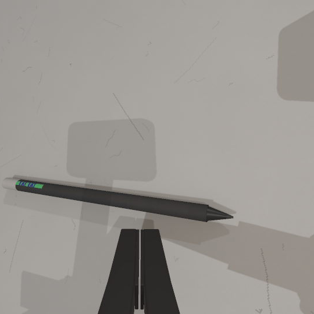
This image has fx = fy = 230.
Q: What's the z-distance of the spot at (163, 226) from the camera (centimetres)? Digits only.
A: 11.1
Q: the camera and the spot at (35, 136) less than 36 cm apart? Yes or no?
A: Yes.
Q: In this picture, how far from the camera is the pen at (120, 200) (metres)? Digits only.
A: 0.113
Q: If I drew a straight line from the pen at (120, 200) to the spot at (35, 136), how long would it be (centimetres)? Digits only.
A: 8.3
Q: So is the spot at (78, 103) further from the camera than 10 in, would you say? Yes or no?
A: No.
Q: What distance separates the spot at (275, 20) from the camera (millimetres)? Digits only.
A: 114
